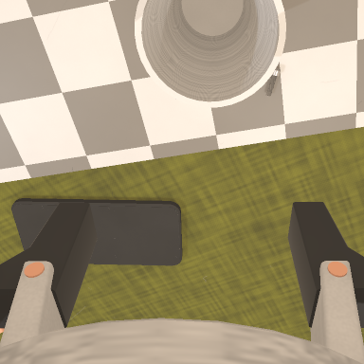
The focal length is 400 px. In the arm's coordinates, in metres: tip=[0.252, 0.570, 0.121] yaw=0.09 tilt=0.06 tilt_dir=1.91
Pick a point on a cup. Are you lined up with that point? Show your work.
Cup: pixel (210, 46)
Spot straight below the gripper: (206, 64)
Gap right in the image ~ 0.003 m
Gap up in the image ~ 0.018 m
Image right, in the arm's axes = (cos(yaw), sin(yaw)) = (cos(0.09), sin(0.09)) = (0.996, 0.090)
Image up, in the arm's axes = (-sin(yaw), cos(yaw)) = (-0.090, 0.996)
Move = gap right * image right + gap up * image up = 0.003 * (0.996, 0.090) + 0.018 * (-0.090, 0.996) = (0.001, 0.018) m
Goal = tip + move = (0.252, 0.570) + (0.001, 0.018) = (0.253, 0.588) m
Length of the move = sqrt(0.001**2 + 0.018**2) = 0.018 m
Lined up (within 0.02 m)? 0.018 < 0.02, so yes
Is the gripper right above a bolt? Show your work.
Bolt: pixel (273, 82)
Spot straight below the gripper: (206, 64)
Gap right in the image ~ 0.047 m
Gap up in the image ~ -0.011 m
Image right, in the arm's axes = (cos(yaw), sin(yaw)) = (cos(0.09), sin(0.09)) = (0.996, 0.090)
Image up, in the arm's axes = (-sin(yaw), cos(yaw)) = (-0.090, 0.996)
Move = gap right * image right + gap up * image up = 0.047 * (0.996, 0.090) + (-0.011) * (-0.090, 0.996) = (0.048, -0.007) m
Goal = tip + move = (0.252, 0.570) + (0.048, -0.007) = (0.300, 0.563) m
Length of the move = sqrt(0.048**2 + (-0.007)**2) = 0.049 m
Lined up (within 0.02 m)? 0.049 >= 0.02, so no
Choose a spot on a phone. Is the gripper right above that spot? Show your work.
Phone: pixel (117, 229)
Spot straight below the gripper: (206, 64)
Gap right in the image ~ -0.081 m
Gap up in the image ~ -0.144 m
Image right, in the arm's axes = (cos(yaw), sin(yaw)) = (cos(0.09), sin(0.09)) = (0.996, 0.090)
Image up, in the arm's axes = (-sin(yaw), cos(yaw)) = (-0.090, 0.996)
Move = gap right * image right + gap up * image up = -0.081 * (0.996, 0.090) + (-0.144) * (-0.090, 0.996) = (-0.068, -0.151) m
Goal = tip + move = (0.252, 0.570) + (-0.068, -0.151) = (0.184, 0.419) m
Length of the move = sqrt((-0.068)**2 + (-0.151)**2) = 0.166 m
Lined up (within 0.02 m)? 0.166 >= 0.02, so no
